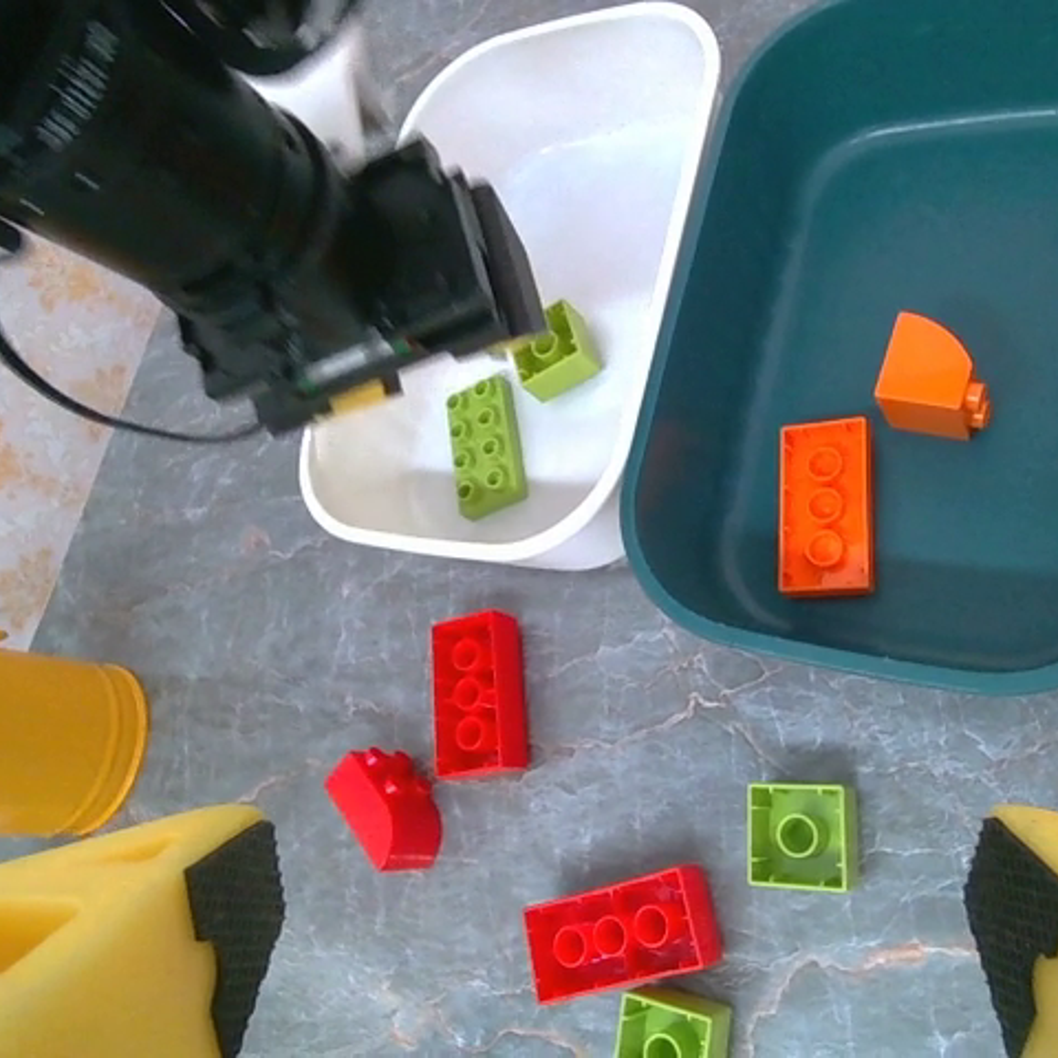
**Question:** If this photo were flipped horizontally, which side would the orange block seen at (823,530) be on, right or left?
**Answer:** Left

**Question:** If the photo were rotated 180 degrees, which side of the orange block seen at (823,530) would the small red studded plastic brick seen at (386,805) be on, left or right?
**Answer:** Right

